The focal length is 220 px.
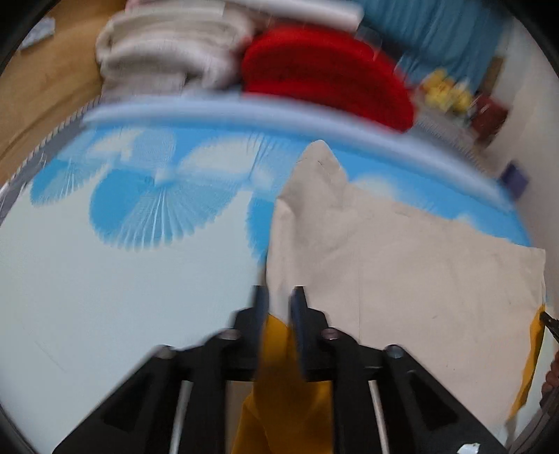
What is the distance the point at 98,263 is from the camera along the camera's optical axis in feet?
0.683

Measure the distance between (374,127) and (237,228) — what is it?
56.3 cm

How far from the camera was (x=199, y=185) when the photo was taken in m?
0.317

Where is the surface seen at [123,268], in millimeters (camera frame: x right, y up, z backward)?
(-193, -39, -215)

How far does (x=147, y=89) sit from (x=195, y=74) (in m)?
0.184

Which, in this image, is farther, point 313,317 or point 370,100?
point 370,100

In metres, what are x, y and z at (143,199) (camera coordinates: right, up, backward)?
(-0.209, 0.058, -0.282)

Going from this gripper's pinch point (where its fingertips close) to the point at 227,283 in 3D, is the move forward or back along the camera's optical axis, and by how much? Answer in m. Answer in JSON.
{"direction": "forward", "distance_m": 0.104}

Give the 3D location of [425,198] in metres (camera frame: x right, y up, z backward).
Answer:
(0.354, 0.094, -0.429)

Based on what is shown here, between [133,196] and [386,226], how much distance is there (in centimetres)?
39.7

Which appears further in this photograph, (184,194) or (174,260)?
(184,194)

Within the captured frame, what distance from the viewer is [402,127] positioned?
55.1 cm

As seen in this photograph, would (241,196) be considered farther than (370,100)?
No

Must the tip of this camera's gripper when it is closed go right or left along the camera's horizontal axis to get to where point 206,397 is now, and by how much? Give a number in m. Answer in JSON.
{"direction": "left", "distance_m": 0.021}

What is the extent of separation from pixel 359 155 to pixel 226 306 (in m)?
0.446

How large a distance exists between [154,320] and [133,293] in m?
0.042

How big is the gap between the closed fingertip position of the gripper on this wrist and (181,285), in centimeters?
14.4

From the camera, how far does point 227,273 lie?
0.794ft

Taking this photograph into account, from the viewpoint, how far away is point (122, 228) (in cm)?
24.7

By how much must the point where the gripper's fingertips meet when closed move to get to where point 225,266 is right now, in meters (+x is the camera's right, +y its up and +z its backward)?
(-0.062, 0.001, -0.116)

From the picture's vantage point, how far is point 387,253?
0.273 metres

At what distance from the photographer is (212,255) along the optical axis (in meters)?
0.252

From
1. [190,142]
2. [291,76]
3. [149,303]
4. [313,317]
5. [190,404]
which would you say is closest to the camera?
[190,404]

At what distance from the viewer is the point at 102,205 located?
26.1 cm

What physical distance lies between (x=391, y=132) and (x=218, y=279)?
0.672m

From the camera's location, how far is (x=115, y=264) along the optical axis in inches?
8.45

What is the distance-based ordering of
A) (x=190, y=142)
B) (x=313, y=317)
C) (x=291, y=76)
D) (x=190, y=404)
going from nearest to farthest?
1. (x=190, y=404)
2. (x=313, y=317)
3. (x=190, y=142)
4. (x=291, y=76)
